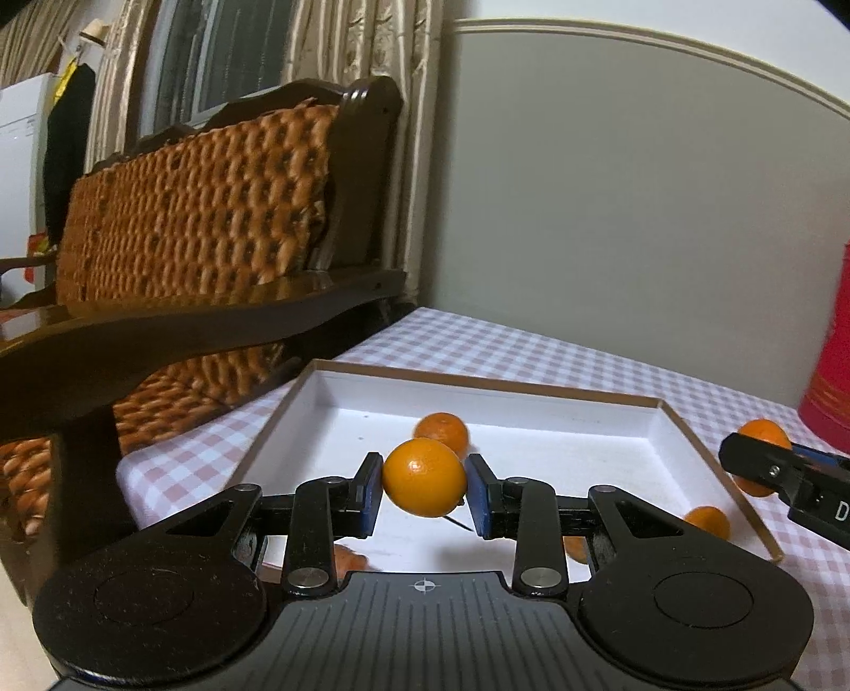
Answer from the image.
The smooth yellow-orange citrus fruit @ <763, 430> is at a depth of 14 cm.
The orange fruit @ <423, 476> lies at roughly 13 cm from the camera.
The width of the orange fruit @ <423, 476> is 3 cm.
